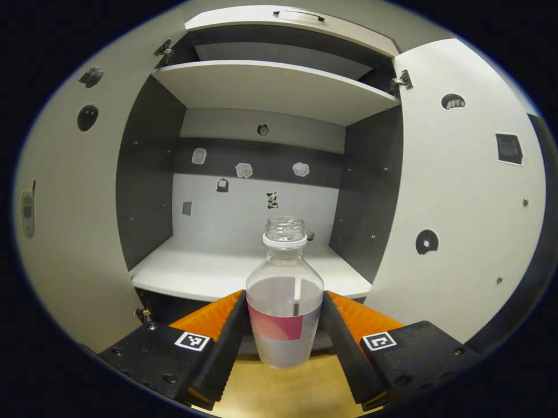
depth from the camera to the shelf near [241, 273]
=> Around 33.5 centimeters
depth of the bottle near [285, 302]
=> Around 10.3 centimeters
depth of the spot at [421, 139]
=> Around 20.6 centimeters
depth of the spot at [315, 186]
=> Around 51.3 centimeters
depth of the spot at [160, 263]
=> Around 30.8 centimeters
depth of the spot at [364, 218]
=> Around 37.4 centimeters
